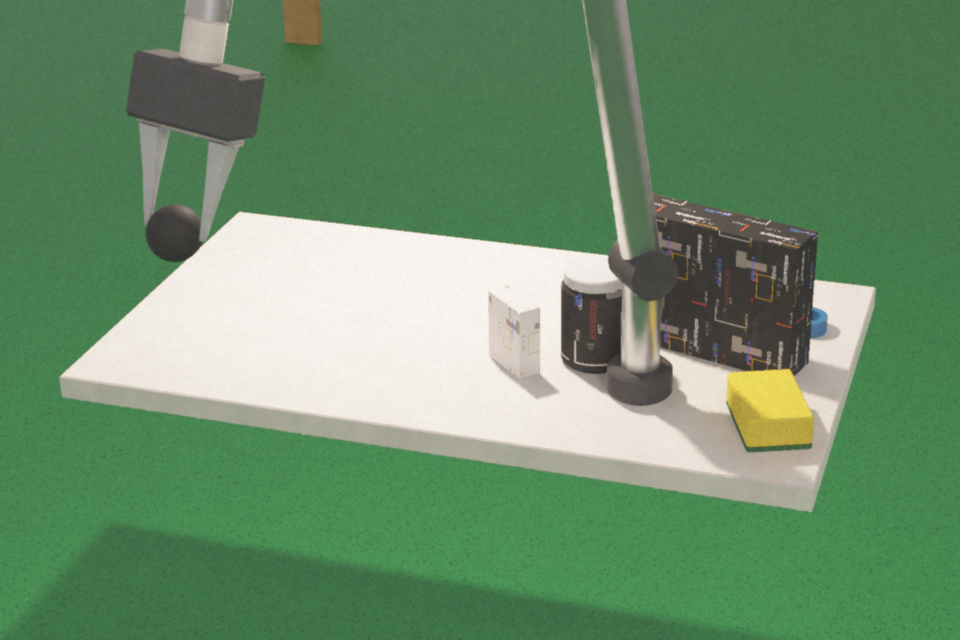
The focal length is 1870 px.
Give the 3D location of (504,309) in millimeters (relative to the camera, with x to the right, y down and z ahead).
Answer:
(28, -12, 2145)

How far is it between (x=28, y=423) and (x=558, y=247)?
4.042 feet

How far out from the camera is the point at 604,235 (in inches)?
161.32

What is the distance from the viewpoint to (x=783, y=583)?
9.536 ft

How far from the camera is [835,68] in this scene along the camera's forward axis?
5.059 meters

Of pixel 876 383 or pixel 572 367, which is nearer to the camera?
pixel 572 367

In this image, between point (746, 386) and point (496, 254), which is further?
point (496, 254)

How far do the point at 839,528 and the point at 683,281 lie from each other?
102.1 cm

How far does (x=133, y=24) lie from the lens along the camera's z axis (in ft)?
18.066

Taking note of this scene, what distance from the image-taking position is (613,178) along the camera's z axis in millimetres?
1987

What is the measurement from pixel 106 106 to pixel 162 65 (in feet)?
10.481

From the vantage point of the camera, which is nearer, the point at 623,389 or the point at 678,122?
the point at 623,389

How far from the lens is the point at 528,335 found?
7.006 ft

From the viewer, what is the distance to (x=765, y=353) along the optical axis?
213.8 centimetres

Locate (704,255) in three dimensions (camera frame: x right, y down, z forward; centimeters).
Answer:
(25.6, -7.3, 213.3)

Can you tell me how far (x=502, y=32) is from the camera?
5384 mm

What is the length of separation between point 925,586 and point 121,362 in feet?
4.444

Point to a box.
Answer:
[737, 287]

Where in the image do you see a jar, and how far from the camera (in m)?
[590,315], 2.124 m
